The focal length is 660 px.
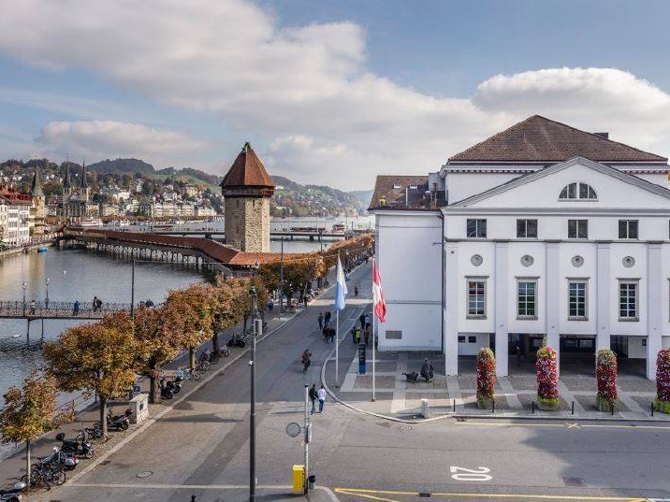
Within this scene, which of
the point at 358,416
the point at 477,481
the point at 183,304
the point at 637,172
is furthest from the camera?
the point at 637,172

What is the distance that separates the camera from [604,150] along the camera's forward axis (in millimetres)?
44380

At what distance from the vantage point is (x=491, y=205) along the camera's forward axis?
1542 inches

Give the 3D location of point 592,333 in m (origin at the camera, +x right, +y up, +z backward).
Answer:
(15.02, -4.80, -37.86)

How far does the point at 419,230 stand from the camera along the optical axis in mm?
46201

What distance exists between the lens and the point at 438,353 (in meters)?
45.2

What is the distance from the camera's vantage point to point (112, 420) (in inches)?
1140

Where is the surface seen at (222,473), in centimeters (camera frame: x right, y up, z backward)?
(-403, -800, -2380)

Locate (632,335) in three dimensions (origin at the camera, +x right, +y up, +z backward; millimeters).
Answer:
(17170, -4865, -37480)

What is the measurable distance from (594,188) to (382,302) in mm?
14827

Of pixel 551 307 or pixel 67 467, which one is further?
pixel 551 307

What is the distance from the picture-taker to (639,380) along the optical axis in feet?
123

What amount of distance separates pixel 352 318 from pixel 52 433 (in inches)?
1358

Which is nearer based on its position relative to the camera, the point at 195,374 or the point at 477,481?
the point at 477,481

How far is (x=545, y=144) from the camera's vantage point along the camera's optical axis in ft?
148

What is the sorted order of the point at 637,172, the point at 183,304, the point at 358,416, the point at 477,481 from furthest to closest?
the point at 637,172
the point at 183,304
the point at 358,416
the point at 477,481

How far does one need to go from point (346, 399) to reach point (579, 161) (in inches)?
762

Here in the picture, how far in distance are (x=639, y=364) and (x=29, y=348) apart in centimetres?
4614

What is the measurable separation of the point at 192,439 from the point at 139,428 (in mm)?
3041

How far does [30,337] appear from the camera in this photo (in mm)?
58352

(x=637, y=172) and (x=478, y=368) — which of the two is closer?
(x=478, y=368)

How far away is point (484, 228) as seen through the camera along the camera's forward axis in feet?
129

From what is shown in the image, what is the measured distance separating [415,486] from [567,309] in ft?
64.9
